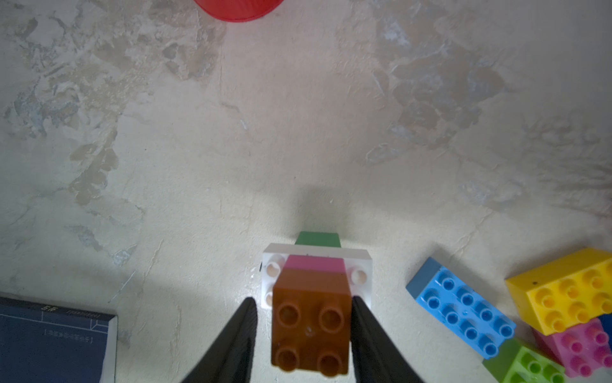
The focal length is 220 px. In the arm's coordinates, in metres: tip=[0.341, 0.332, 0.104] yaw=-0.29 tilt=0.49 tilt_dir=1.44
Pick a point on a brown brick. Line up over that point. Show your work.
Brown brick: at (309, 332)
Going straight down, the gripper lands at: (303, 312)
Offset right in the image ≈ 0.003 m
Offset up in the image ≈ -0.001 m
Image right, in the arm's axes = (cos(yaw), sin(yaw)) = (cos(-0.29), sin(-0.29)) = (0.958, -0.286)
Image up, in the arm's axes = (-sin(yaw), cos(yaw)) = (0.286, 0.958)
Move = offset right × image right + offset up × image up = 0.003 × (0.958, -0.286) + (-0.001) × (0.286, 0.958) = (0.003, -0.002) m
Goal = tip + move = (0.341, 0.332) + (0.003, -0.002) = (0.344, 0.330) m
Length of the move = √(0.003² + (-0.002)²) = 0.004 m
Lined up before the move (within 0.02 m)? 0.004 < 0.02, so yes
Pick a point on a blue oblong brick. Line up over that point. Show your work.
Blue oblong brick: at (463, 304)
Going straight down, the gripper lands at: (303, 312)
Offset right in the image ≈ 0.108 m
Offset up in the image ≈ -0.024 m (as if seen from straight overhead; perspective puts the point's pixel above the landing spot)
Image right, in the arm's axes = (cos(yaw), sin(yaw)) = (cos(-0.29), sin(-0.29)) = (0.958, -0.286)
Image up, in the arm's axes = (-sin(yaw), cos(yaw)) = (0.286, 0.958)
Move = offset right × image right + offset up × image up = 0.108 × (0.958, -0.286) + (-0.024) × (0.286, 0.958) = (0.097, -0.054) m
Goal = tip + move = (0.341, 0.332) + (0.097, -0.054) = (0.438, 0.278) m
Length of the move = √(0.097² + (-0.054)²) = 0.111 m
Lined up before the move (within 0.02 m)? 0.111 ≥ 0.02, so no
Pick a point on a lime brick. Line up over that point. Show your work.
Lime brick: at (527, 368)
Going straight down, the gripper lands at: (303, 312)
Offset right in the image ≈ 0.152 m
Offset up in the image ≈ -0.064 m
Image right, in the arm's axes = (cos(yaw), sin(yaw)) = (cos(-0.29), sin(-0.29)) = (0.958, -0.286)
Image up, in the arm's axes = (-sin(yaw), cos(yaw)) = (0.286, 0.958)
Move = offset right × image right + offset up × image up = 0.152 × (0.958, -0.286) + (-0.064) × (0.286, 0.958) = (0.127, -0.105) m
Goal = tip + move = (0.341, 0.332) + (0.127, -0.105) = (0.468, 0.227) m
Length of the move = √(0.127² + (-0.105)²) = 0.165 m
Lined up before the move (within 0.02 m)? 0.165 ≥ 0.02, so no
